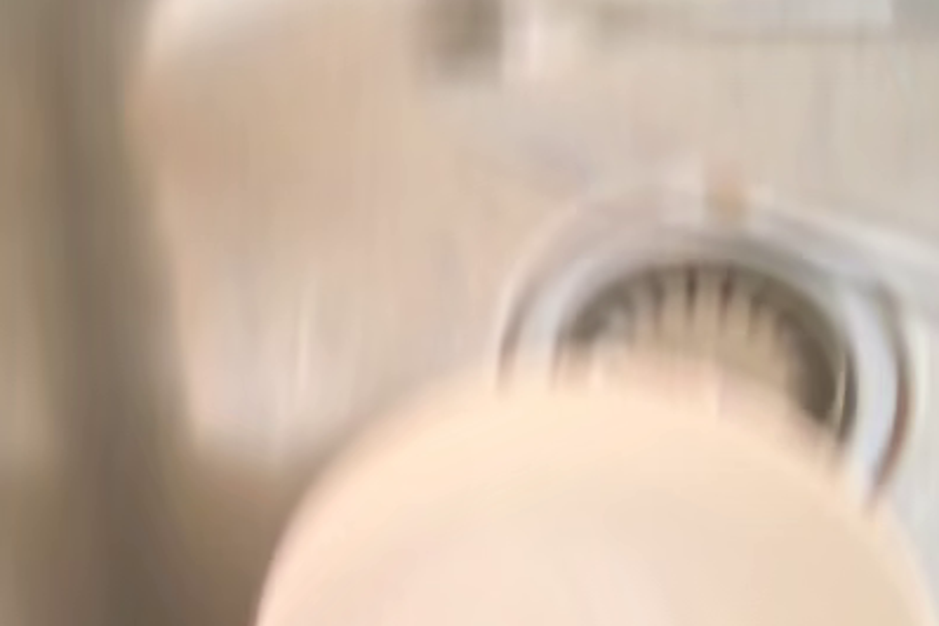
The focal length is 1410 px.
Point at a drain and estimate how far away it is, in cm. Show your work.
Pixel: (754, 307)
Endpoints: (548, 264), (904, 387)
Span in pixels = √((904 − 548)² + (387 − 264)²) = 377 px
Real span ≈ 11.8 cm
Distance from the camera = focal length × real span ÷ span in pixels = 1410 × 11.8 ÷ 377 = 44.1 cm
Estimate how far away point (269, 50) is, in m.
0.453
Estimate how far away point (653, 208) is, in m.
0.451
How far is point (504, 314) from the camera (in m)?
0.451
